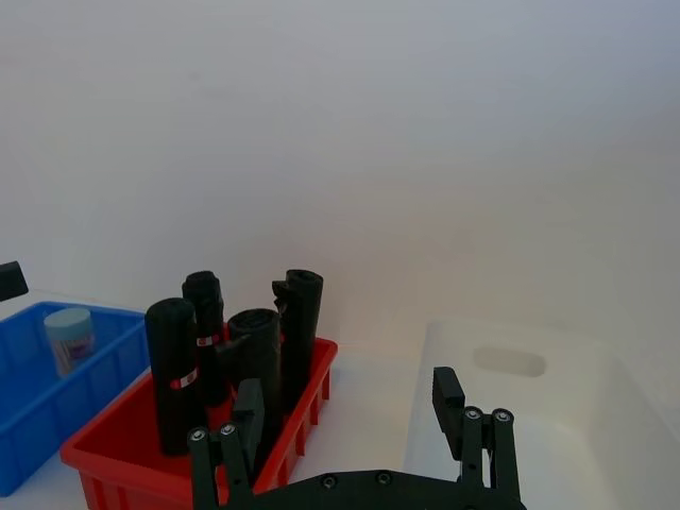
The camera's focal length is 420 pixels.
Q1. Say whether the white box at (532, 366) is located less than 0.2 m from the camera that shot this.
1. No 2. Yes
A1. 1.

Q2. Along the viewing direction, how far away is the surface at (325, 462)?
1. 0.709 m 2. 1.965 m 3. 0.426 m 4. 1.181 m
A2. 3.

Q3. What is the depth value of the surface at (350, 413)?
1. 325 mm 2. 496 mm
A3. 2.

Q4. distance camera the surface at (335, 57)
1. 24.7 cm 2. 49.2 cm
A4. 2.

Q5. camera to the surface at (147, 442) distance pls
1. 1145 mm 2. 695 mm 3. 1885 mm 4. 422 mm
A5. 4.

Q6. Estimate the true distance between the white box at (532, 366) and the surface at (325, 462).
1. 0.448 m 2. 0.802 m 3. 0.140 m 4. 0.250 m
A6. 4.

